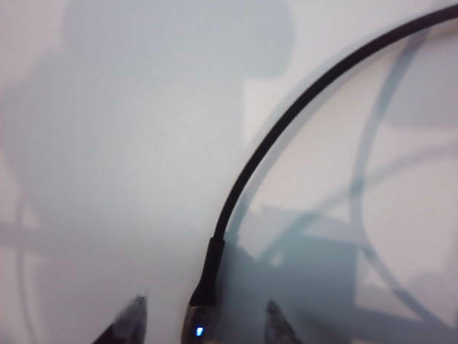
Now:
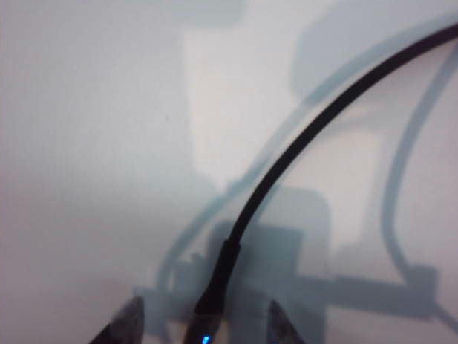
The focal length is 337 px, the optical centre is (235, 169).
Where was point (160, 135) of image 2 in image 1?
[162, 149]
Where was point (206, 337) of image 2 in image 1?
[200, 328]
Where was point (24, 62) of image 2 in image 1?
[62, 99]
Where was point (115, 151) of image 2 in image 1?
[127, 165]
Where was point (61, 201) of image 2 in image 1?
[87, 209]
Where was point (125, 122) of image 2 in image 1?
[135, 140]
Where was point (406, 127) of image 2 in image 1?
[365, 129]
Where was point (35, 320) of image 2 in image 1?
[64, 316]
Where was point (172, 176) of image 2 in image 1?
[172, 183]
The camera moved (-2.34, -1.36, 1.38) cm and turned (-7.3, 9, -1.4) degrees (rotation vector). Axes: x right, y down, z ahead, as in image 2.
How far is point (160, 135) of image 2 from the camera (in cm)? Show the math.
In image 1: (162, 149)
Lens distortion: small
Corrected for the turn = (162, 149) rotated by (7.3, -9, 1.4) degrees = (103, 101)
Parallax in x = 103 − 160 = -57 px
Pixels from centre = 103 − 235 = -132 px
Depth = (focal length × move right − pixels from centre × move ahead) ÷ parallax = (337 × (-2.34) − (-132) × 1.38) ÷ (-57) = (-788.58 − (-182.16)) ÷ (-57) = -606.42 ÷ (-57) = 10.6 cm
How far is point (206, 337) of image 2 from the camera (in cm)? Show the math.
In image 1: (200, 328)
Lens distortion: small
Corrected for the turn = (200, 328) rotated by (7.3, -9, 1.4) degrees = (145, 280)
Parallax in x = 145 − 206 = -61 px
Pixels from centre = 145 − 235 = -90 px
Depth = (focal length × move right − pixels from centre × move ahead) ÷ parallax = (337 × (-2.34) − (-90) × 1.38) ÷ (-61) = (-788.58 − (-124.2)) ÷ (-61) = -664.38 ÷ (-61) = 10.9 cm
